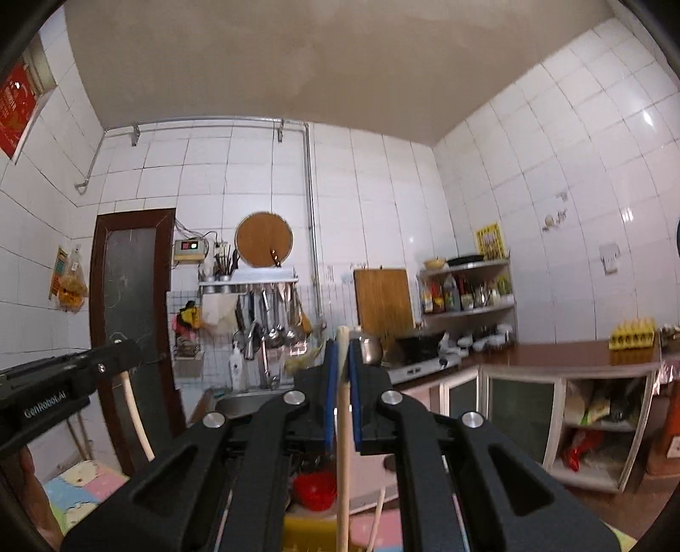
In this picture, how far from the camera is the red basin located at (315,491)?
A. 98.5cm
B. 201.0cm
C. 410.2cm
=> A.
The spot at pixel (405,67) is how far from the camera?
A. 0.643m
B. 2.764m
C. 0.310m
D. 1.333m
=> D.
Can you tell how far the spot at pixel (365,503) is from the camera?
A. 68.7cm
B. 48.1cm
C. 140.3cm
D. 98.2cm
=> D.
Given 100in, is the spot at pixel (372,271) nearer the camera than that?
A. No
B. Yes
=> B.
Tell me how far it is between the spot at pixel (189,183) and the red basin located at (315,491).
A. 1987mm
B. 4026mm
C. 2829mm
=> A.
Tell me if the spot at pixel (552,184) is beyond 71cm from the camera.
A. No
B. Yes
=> B.
